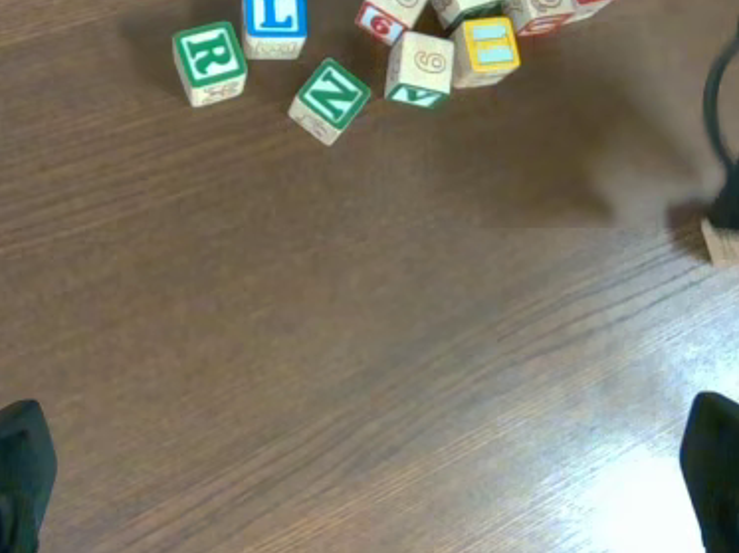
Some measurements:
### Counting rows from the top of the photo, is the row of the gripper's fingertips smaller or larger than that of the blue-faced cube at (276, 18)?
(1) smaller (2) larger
(2)

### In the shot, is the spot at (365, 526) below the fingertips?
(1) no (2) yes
(2)

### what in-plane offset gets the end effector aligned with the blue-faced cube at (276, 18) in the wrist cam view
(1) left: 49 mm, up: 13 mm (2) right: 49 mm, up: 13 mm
(1)

